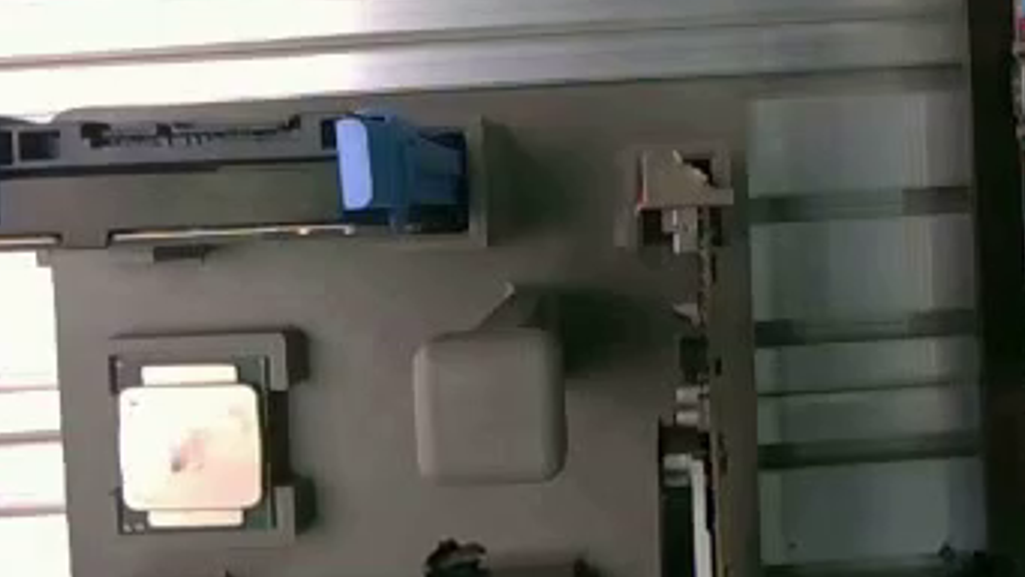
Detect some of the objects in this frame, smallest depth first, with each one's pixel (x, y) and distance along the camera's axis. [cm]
1. gray plastic block: [488, 398]; 23.3 cm
2. cpu processor: [199, 419]; 35.4 cm

